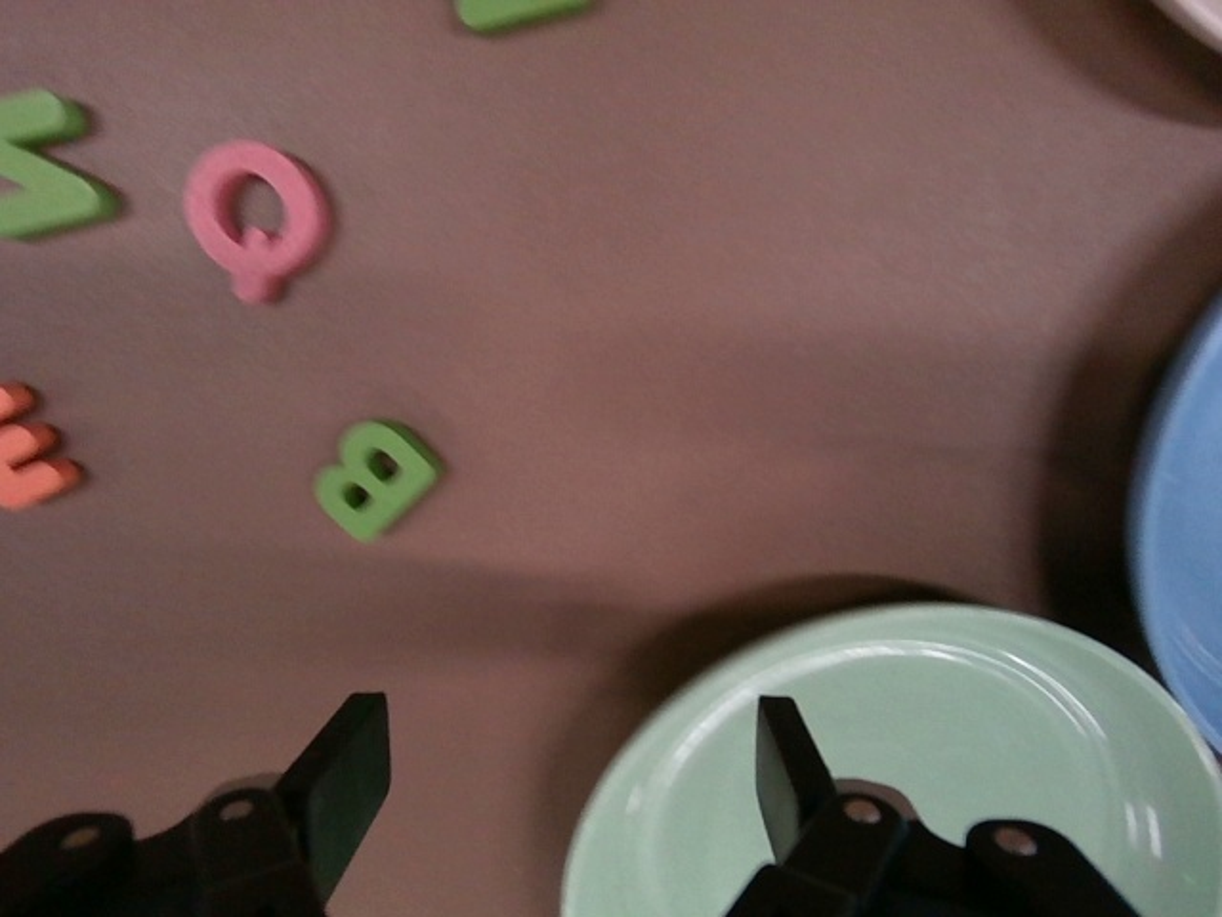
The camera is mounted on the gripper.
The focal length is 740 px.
How far apart, point to point, are the small chunky green toy letter near (388, 469) and the pink letter near (260, 258) in centimetres? -> 6.3 centimeters
Planning a pinch grasp on the small chunky green toy letter near (388, 469): how wide is it in centimetres? -> 3.3 centimeters
how wide would u say the pink letter near (260, 258) is
I need it in centimetres. -> 3.3 centimeters
In this picture, how far from the camera is the pink letter near (260, 258) in centimetres? -> 18.8 centimeters
Give me the range from the camera to the small chunky green toy letter near (388, 469). I need it in centimetres. -> 20.8 centimeters
